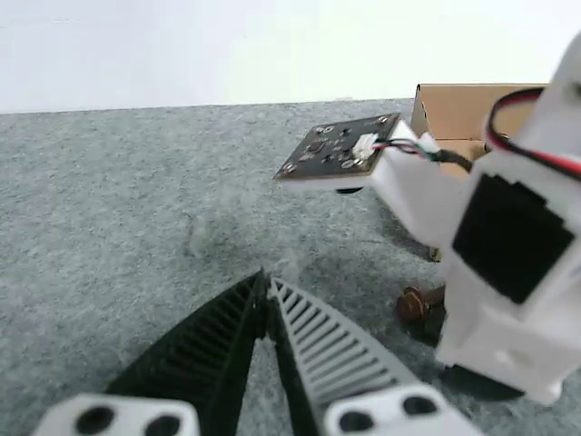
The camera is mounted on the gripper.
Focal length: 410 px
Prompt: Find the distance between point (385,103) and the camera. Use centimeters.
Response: around 42.2 cm

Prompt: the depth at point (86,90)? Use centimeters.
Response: around 43.4 cm

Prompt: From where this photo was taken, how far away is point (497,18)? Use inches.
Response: around 14.8 in

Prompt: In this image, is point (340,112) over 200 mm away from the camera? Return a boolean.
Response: true

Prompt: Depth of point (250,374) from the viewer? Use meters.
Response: around 0.207 m

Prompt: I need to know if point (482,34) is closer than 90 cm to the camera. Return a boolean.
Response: true

